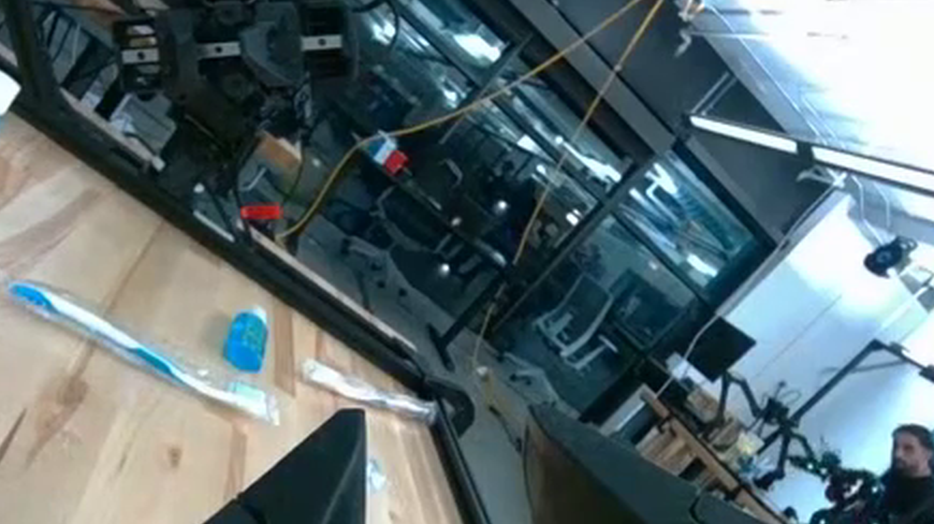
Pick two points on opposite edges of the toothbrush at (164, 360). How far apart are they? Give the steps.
Real span: about 20.0 cm
Opposite edges: (9, 286), (276, 414)
Apparent span = sqrt((276 - 9)^2 + (414 - 286)^2) = 296 px
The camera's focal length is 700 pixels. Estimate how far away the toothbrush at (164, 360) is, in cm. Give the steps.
Depth = focal length * real span / apparent span = 700 * 20.0 / 296 = 47.3 cm
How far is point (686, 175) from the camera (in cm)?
481.1
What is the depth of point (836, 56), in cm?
401.7
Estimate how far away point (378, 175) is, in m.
4.867
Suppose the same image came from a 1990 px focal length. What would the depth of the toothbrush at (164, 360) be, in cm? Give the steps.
Depth = focal length * real span / apparent span = 1990 * 20.0 / 296 = 134.5 cm
